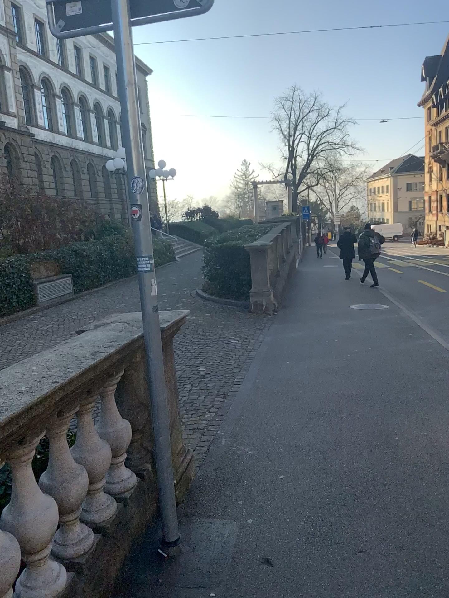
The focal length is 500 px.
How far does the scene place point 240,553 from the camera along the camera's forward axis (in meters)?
2.37

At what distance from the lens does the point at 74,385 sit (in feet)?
6.03

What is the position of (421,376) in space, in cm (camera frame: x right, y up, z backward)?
(197, -84, -497)

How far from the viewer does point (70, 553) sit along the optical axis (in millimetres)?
1987

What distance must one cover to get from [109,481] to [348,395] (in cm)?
262

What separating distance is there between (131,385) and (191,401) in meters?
1.87

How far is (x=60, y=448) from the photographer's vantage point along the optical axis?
75.2 inches

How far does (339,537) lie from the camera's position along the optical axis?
8.10 feet

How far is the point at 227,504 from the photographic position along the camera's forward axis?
2789mm

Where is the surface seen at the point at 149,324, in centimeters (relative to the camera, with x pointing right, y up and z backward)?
(-37, -16, -248)

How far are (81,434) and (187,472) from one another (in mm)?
1109

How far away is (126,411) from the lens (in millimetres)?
2859

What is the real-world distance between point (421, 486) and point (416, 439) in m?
0.68

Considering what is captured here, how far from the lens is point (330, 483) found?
9.77 feet

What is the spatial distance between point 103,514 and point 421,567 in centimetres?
145

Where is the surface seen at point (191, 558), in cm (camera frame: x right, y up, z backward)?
(-15, -125, -234)

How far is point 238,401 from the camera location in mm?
4496
